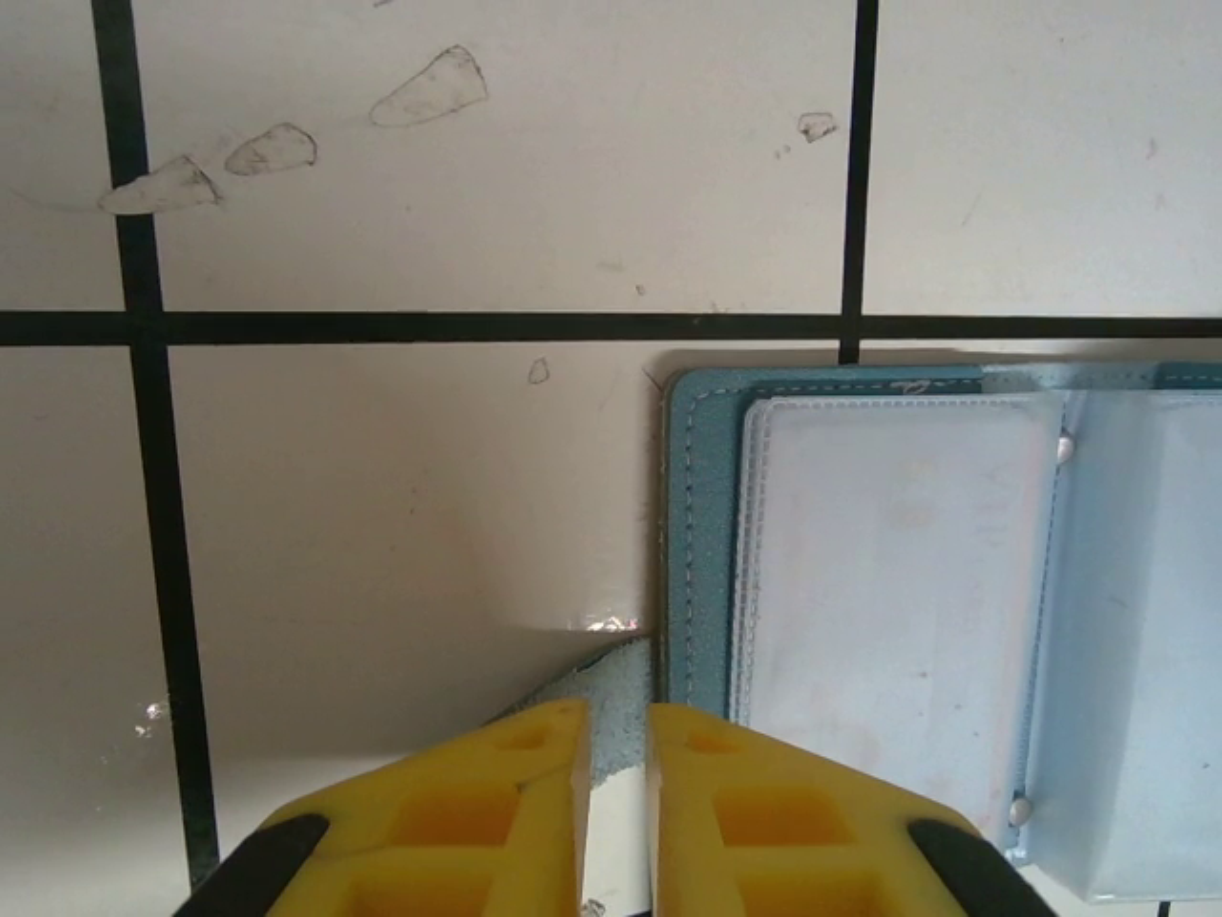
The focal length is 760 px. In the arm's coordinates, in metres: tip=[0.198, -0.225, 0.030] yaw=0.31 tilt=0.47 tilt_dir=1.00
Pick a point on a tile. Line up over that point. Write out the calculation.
Tile: at (90, 830)
Going straight down, the gripper lands at: (562, 665)
Error right in the image ≈ -0.063 m
Error up in the image ≈ -0.013 m
Image right, in the arm's axes = (cos(yaw), sin(yaw)) = (cos(0.31), sin(0.31)) = (0.952, 0.305)
Image up, in the arm's axes = (-sin(yaw), cos(yaw)) = (-0.305, 0.952)
Move = error right × image right + error up × image up = -0.063 × (0.952, 0.305) + (-0.013) × (-0.305, 0.952) = (-0.056, -0.032) m
New position = tip + move = (0.198, -0.225) + (-0.056, -0.032) = (0.142, -0.257) m
Length of the move = √((-0.056)² + (-0.032)²) = 0.064 m
Lined up already (within 0.02 m)? 0.064 ≥ 0.02, so no
